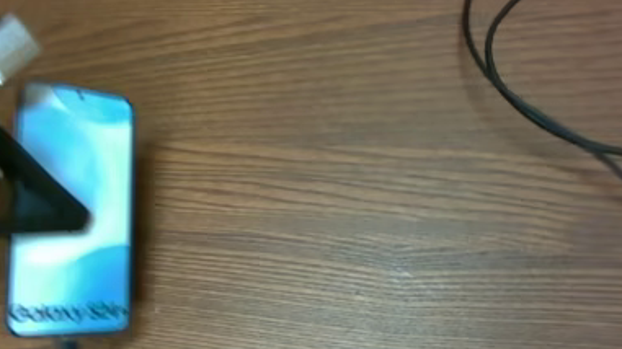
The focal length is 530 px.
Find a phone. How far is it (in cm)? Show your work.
Position in the image: (69, 265)
Edge pixels: (67, 335), (77, 89)
Apparent size = √((77 - 67)² + (335 - 89)²) = 246 px
Actual size ≈ 15.8 cm
Distance from the camera = focal length · actual size / apparent size = 530 · 15.8 / 246 = 34.0 cm
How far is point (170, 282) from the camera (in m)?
0.387
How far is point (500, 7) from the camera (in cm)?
41.0
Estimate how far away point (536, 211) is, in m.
0.356
